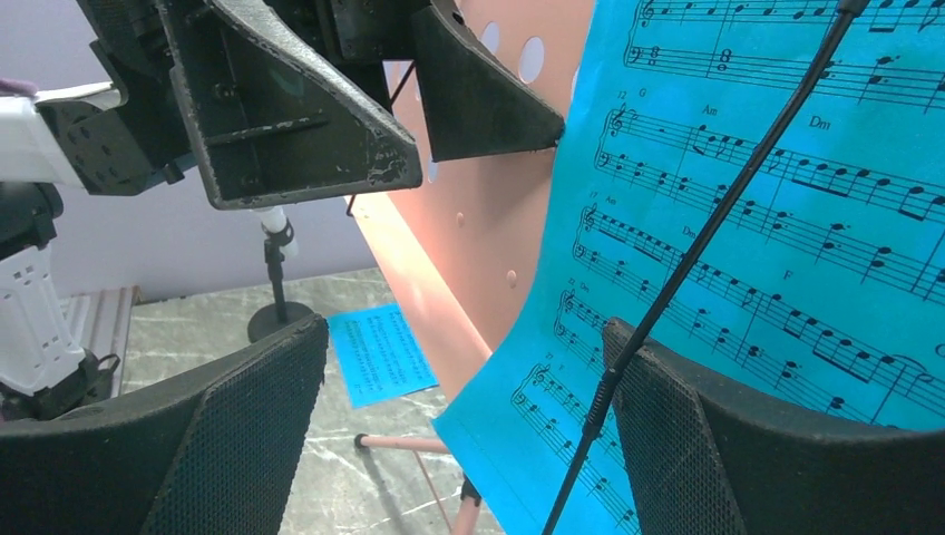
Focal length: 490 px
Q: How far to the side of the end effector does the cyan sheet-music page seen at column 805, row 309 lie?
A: 3.7 inches right.
